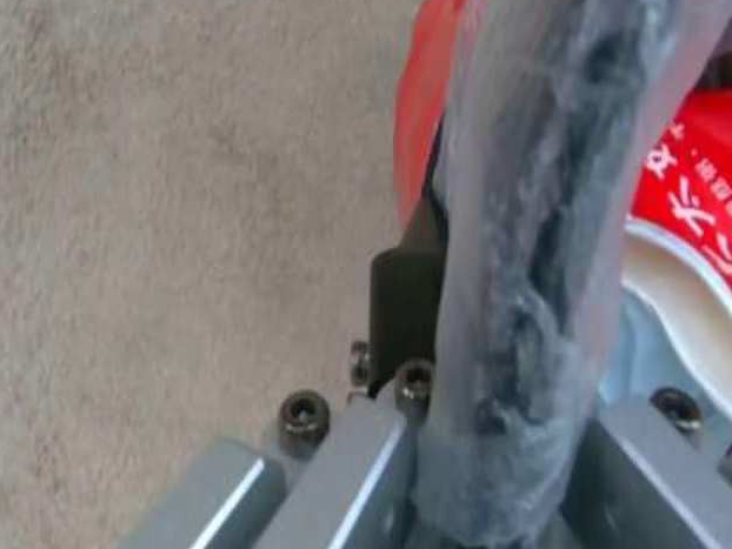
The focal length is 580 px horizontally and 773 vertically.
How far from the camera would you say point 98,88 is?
395mm

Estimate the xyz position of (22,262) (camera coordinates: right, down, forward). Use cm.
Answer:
(-22.6, -0.6, 38.8)

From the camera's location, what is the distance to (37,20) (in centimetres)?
39.4

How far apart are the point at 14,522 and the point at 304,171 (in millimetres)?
252

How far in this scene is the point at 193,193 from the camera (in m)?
0.397

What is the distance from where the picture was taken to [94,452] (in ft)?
1.269

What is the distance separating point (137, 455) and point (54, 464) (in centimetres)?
5.1

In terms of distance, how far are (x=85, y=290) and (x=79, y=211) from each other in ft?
0.133

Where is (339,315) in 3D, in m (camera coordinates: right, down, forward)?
(-0.018, 0.021, 0.403)

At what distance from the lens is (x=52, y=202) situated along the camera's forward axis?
0.390 m

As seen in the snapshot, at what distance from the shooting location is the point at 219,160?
399mm

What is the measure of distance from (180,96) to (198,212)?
0.062 meters

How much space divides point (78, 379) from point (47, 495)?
0.190 feet

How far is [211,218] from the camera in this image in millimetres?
397

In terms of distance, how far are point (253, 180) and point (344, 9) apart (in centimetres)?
11.3

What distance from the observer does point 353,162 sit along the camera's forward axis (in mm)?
407

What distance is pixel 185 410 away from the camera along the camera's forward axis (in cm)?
39.2

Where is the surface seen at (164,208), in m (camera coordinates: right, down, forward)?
(-0.136, -0.034, 0.395)
